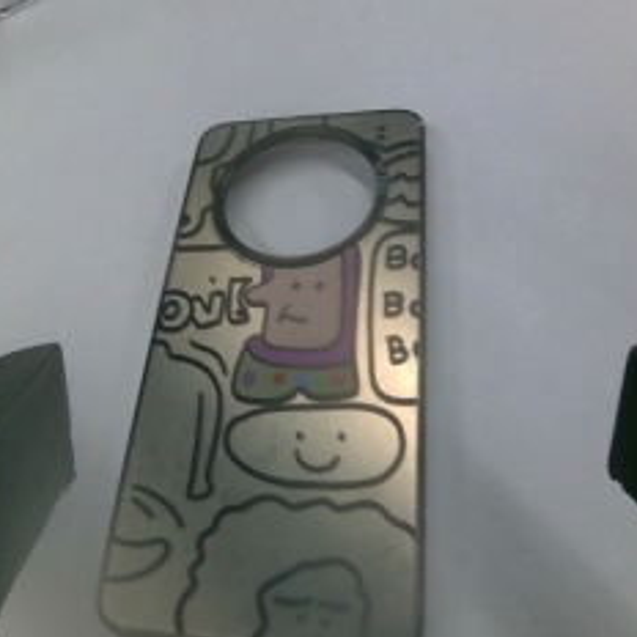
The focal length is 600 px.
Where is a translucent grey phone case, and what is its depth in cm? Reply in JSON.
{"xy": [262, 561], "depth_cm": 14.7}
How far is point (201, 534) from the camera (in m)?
0.152
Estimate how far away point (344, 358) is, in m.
0.165
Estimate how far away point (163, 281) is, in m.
0.201
